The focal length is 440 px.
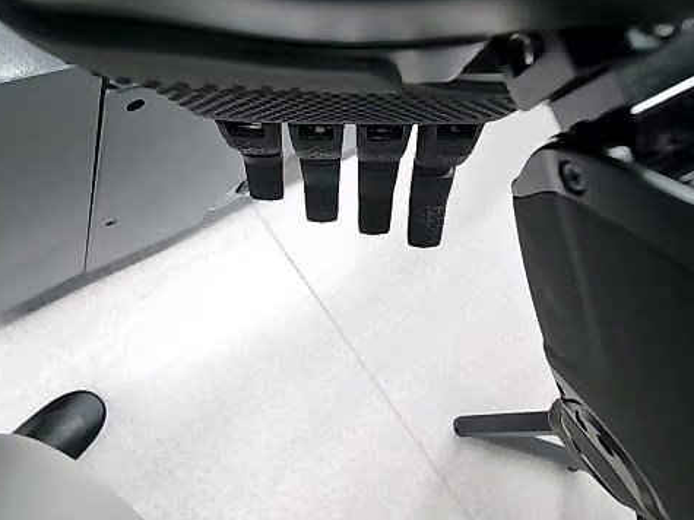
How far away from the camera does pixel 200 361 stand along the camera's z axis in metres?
0.566

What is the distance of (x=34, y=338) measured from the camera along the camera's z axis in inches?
19.45

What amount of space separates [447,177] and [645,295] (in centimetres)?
8.6

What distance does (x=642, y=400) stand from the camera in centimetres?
7.1

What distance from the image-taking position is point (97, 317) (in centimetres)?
52.8

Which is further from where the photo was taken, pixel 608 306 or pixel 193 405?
pixel 193 405

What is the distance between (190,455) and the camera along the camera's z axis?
530 millimetres

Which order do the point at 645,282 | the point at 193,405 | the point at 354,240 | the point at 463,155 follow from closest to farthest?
the point at 645,282 → the point at 463,155 → the point at 193,405 → the point at 354,240

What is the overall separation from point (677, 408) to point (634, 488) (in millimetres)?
28

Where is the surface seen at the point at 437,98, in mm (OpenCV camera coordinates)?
(16, -28, 77)

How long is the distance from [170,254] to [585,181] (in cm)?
59.0

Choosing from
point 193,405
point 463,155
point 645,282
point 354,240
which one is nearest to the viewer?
point 645,282

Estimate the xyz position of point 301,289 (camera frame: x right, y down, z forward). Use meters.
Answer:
(-0.067, 0.045, 0.665)

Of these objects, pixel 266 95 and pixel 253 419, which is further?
pixel 253 419

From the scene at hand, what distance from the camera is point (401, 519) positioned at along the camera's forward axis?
62.3cm

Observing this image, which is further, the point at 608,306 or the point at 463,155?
the point at 463,155

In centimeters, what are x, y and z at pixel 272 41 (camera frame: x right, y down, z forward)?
(-0.9, -2.7, 5.5)

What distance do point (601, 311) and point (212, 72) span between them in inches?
2.70

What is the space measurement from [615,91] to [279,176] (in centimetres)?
10.7

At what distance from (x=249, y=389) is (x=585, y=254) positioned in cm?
56.8

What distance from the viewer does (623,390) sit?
7.3 cm

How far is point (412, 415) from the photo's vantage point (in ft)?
2.247

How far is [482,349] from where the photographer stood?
804mm
